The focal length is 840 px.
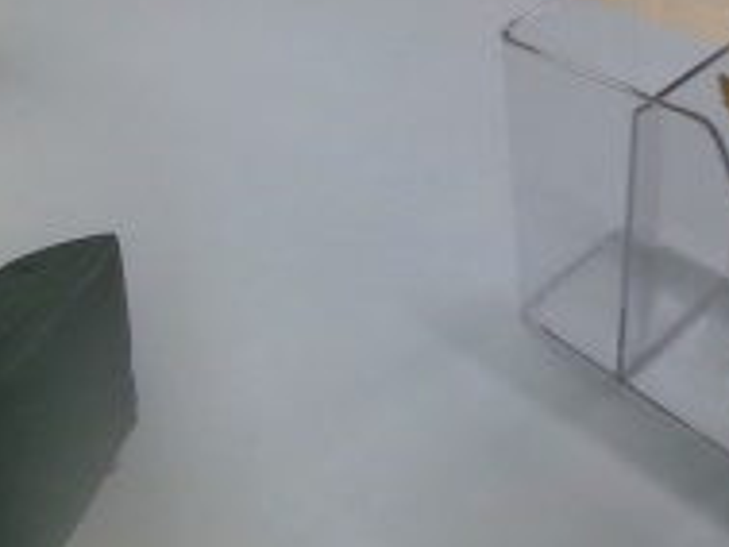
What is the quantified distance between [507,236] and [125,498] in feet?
0.487

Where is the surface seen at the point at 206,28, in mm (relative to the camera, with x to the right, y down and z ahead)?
(-84, -132, 449)

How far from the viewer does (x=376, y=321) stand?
0.276 metres

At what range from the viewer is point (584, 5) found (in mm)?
215

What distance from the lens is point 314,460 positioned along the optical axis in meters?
0.241

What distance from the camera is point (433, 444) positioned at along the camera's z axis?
9.39 inches

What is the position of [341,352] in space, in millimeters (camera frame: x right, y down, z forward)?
(-7, 24, 268)

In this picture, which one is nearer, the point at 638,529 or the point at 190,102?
the point at 638,529

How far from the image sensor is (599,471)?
22.3cm

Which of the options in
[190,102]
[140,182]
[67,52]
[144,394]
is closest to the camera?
[144,394]

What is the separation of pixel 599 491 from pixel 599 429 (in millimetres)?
19

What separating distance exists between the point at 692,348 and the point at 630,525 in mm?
47

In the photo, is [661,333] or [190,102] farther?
[190,102]

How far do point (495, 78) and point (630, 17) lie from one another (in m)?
0.144

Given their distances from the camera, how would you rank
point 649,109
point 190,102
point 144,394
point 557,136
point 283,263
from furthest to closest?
point 190,102 > point 283,263 > point 144,394 > point 557,136 > point 649,109

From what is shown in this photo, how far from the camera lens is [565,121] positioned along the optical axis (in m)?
0.198

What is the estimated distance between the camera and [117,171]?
0.362 meters

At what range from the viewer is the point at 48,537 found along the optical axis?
7.6cm

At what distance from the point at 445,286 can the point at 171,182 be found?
133 millimetres

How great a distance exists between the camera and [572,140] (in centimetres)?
20.0

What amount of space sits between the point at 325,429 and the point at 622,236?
0.103 metres

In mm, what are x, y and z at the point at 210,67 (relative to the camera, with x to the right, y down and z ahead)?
(-76, -103, 416)

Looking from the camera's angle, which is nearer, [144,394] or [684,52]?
[684,52]
